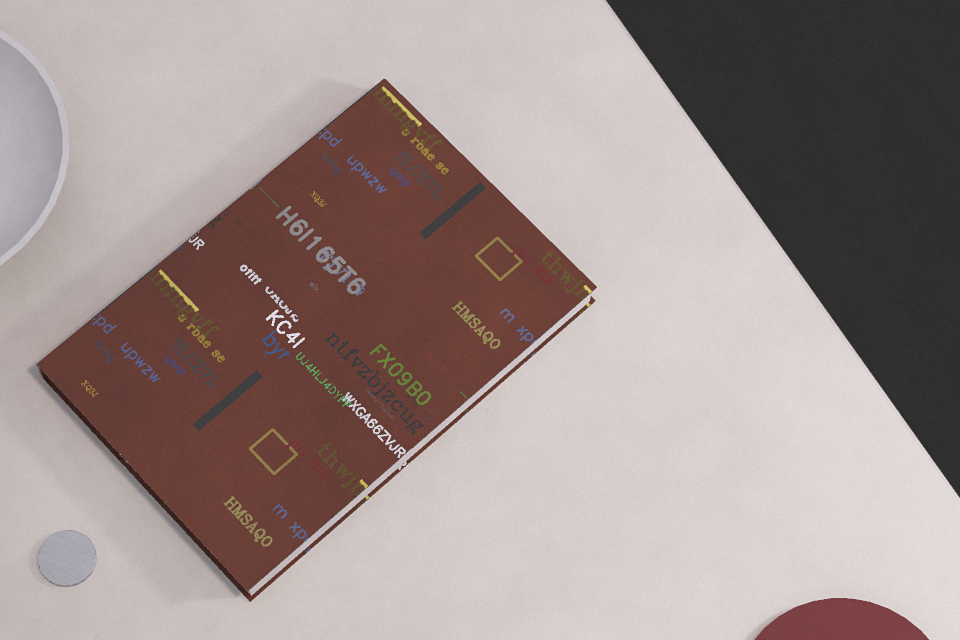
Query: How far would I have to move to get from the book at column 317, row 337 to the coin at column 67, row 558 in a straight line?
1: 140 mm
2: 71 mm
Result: 1: 140 mm
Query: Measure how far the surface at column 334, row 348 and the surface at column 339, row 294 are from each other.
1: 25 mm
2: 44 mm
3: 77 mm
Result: 1: 25 mm
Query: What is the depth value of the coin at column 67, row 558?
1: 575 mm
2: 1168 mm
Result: 2: 1168 mm
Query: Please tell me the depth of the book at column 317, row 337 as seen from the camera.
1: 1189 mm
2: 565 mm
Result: 1: 1189 mm
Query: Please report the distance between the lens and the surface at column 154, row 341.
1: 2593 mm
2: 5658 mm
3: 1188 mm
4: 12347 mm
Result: 3: 1188 mm
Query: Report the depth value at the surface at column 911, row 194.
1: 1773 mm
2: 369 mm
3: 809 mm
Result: 1: 1773 mm
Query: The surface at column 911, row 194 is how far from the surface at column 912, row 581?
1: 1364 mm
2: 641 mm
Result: 2: 641 mm
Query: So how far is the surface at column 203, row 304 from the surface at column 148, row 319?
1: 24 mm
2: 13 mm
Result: 1: 24 mm
